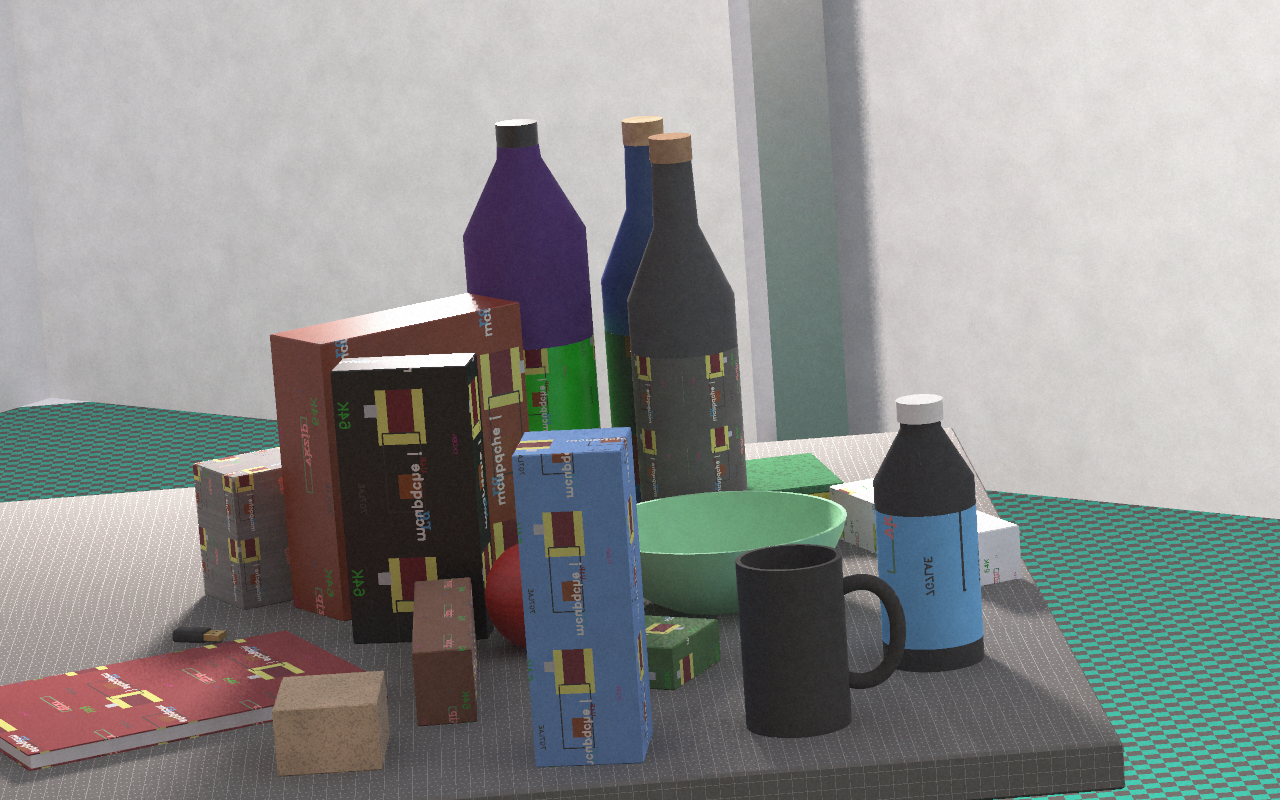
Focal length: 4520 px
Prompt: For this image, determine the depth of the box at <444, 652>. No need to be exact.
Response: The camera is 9 feet from the box at <444, 652>.

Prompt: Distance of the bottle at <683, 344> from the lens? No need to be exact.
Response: Estimated at 10 feet.

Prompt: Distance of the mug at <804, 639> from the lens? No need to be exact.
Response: Close to 9 feet.

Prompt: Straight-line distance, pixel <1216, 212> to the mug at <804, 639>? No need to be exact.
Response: They're about 11 feet apart.

